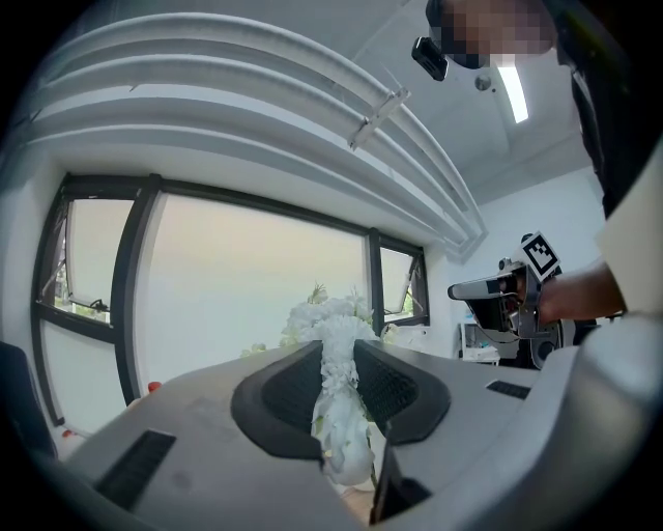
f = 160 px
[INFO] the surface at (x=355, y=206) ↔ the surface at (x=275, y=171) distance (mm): 554
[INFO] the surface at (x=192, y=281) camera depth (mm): 664
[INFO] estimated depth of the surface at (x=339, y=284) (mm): 1153
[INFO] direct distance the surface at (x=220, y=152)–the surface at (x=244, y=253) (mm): 542
